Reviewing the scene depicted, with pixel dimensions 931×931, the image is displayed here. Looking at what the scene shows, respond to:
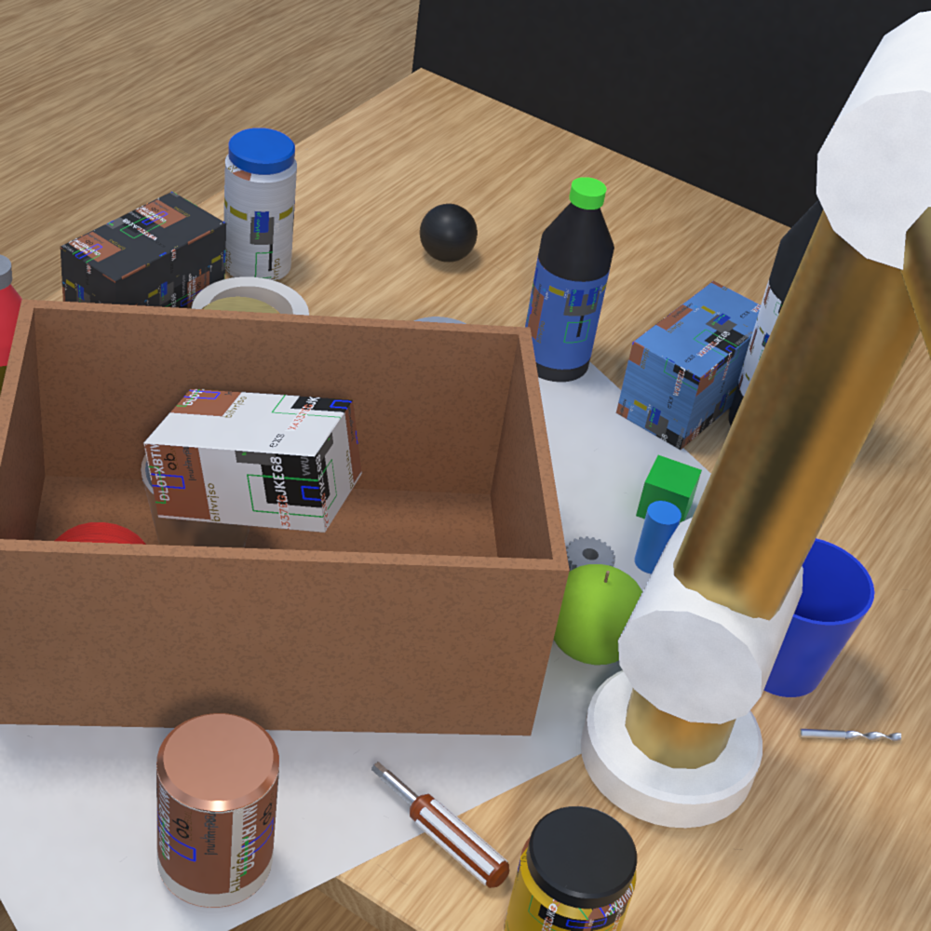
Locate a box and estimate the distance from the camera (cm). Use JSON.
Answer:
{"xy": [254, 459], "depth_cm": 111.8}

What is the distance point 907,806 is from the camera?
1.164 m

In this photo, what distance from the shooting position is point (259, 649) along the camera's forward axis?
1088 millimetres

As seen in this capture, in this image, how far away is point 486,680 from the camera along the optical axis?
3.693ft

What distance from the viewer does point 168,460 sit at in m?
1.138

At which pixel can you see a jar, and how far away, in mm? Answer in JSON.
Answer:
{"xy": [260, 204], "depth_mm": 1469}

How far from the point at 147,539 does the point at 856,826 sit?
571 mm

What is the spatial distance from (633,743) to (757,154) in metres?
0.794

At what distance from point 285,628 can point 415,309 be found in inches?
20.90

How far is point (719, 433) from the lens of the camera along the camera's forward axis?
1.454m

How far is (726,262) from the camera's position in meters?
1.661

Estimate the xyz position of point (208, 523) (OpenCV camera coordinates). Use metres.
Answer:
(-0.189, 0.043, 1.193)

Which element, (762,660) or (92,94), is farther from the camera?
(92,94)

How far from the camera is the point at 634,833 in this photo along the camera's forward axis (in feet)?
3.667

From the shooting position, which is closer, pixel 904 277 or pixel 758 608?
pixel 904 277

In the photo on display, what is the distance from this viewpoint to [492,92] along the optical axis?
1.850 m

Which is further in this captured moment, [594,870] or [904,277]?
[594,870]

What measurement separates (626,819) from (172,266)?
2.110 feet

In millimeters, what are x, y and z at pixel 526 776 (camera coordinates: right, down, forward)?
(43, 218, 1142)
